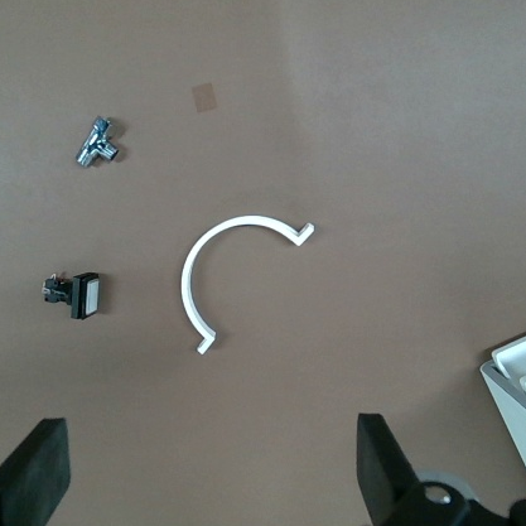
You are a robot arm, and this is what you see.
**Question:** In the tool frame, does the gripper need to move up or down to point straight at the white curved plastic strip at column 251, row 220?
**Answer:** up

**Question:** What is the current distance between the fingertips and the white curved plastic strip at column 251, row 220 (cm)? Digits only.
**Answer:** 41.3

